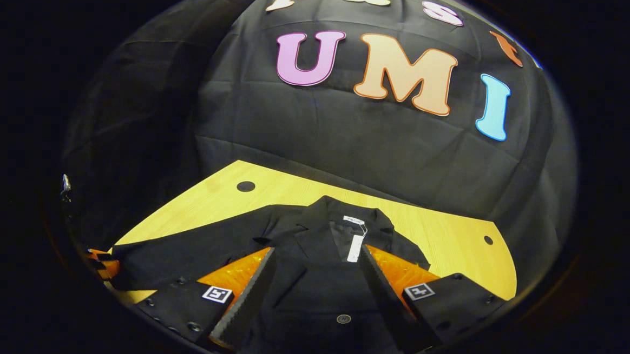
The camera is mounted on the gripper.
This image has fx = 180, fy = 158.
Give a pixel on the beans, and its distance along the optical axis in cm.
Not visible.
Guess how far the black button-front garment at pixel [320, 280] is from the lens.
~24.8 centimetres.
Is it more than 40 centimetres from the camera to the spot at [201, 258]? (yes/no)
No.
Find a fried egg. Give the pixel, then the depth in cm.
No fried egg visible.
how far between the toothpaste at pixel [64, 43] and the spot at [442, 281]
Not in frame.
